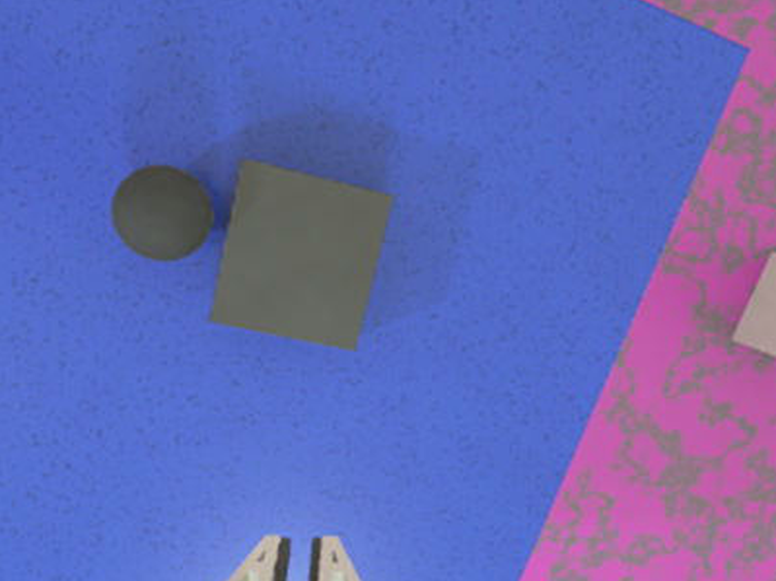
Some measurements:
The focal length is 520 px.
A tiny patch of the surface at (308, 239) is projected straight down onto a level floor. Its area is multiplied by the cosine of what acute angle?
0°
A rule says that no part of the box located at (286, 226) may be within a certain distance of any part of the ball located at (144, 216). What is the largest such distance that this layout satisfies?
0.008 meters
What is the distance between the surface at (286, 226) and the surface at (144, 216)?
0.066 meters
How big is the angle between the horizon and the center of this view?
76°
